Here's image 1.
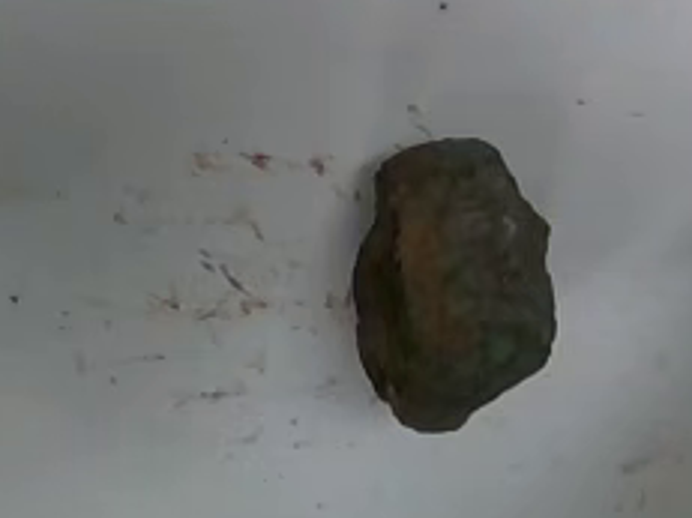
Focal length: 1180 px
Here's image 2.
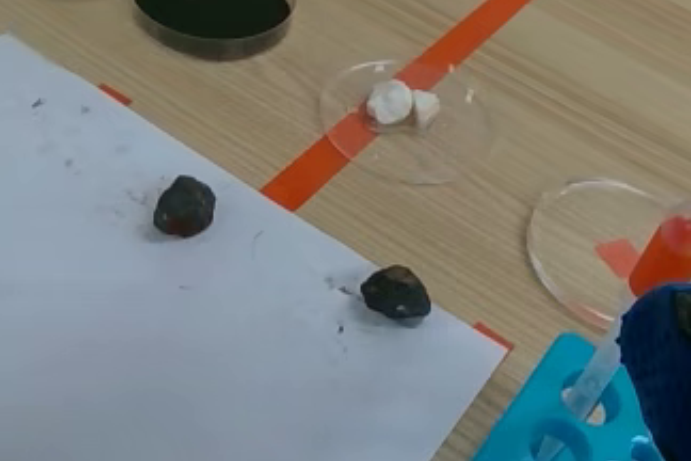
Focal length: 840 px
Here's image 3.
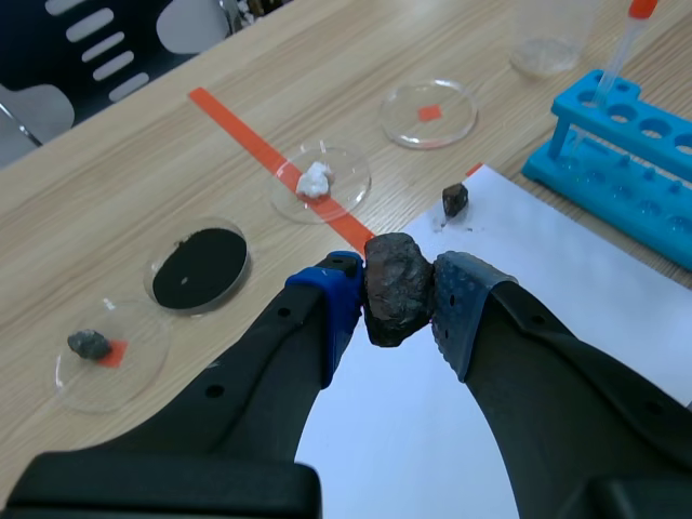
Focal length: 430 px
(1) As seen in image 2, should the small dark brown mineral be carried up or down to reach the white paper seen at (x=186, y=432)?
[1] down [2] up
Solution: [1]
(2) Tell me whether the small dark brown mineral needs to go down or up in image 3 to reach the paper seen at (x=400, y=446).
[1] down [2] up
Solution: [1]
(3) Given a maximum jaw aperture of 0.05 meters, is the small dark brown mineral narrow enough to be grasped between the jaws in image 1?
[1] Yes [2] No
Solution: [1]
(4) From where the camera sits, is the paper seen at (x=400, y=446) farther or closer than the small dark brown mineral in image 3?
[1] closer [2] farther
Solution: [2]
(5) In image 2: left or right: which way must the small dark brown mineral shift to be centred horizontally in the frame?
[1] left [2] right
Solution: [2]
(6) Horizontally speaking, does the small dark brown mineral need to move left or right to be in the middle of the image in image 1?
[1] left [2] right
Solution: [1]
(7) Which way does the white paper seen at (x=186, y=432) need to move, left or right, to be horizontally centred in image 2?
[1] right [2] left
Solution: [1]
